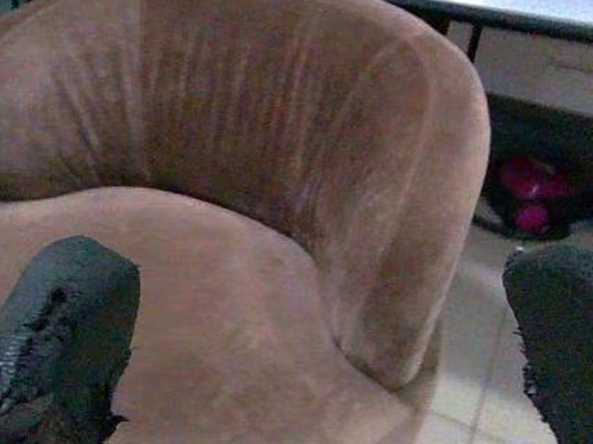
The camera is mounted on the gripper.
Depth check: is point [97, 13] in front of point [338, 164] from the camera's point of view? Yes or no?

no

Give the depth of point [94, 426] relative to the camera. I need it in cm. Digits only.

8.0

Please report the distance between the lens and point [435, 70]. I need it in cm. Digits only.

72.7

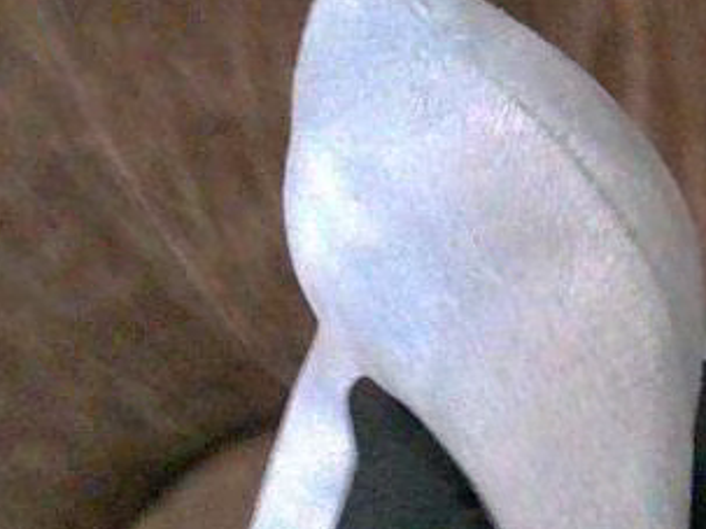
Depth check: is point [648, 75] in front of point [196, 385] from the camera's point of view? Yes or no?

yes

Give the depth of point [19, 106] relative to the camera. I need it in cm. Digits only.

51.4

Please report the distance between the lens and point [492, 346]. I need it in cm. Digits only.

6.7

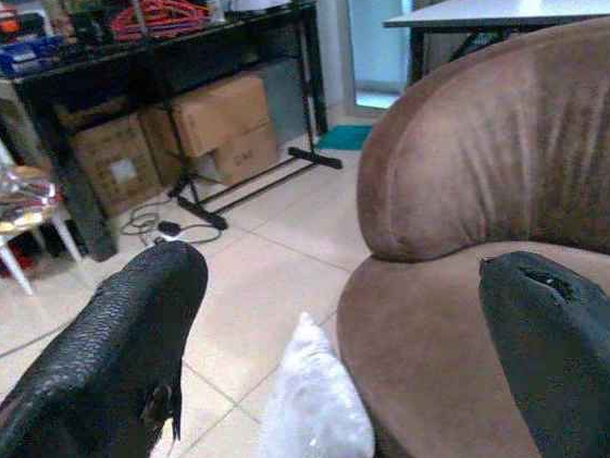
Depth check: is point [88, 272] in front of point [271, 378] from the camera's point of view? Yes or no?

no

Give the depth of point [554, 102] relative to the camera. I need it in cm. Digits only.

75.4

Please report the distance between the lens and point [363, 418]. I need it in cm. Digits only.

58.5

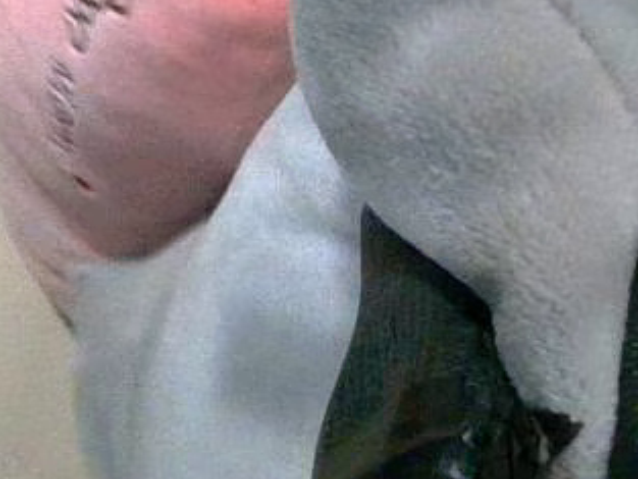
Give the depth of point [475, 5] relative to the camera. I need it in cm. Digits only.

6.0

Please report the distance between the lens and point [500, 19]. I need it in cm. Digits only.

6.0

